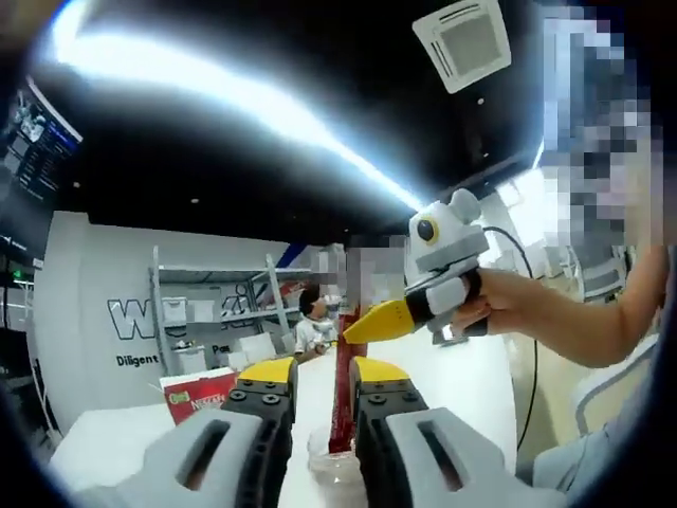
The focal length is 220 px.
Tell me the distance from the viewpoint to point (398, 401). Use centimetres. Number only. 6
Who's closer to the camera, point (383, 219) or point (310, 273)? point (310, 273)
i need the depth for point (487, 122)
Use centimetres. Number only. 221
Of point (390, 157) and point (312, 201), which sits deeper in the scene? point (312, 201)
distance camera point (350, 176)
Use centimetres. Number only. 304
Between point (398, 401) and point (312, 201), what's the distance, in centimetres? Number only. 342
